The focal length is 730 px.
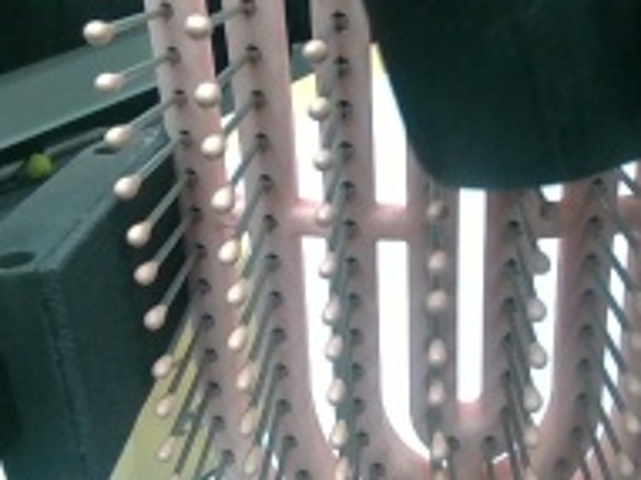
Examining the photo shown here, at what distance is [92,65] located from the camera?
5.928 ft

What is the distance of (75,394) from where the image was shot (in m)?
0.085

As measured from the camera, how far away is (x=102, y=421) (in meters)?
0.090

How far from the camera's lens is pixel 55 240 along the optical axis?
8.6 cm

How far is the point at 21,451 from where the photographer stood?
0.088m

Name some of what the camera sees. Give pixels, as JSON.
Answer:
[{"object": "brush", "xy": [384, 377]}]

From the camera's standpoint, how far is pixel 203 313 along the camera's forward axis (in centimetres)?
10.5
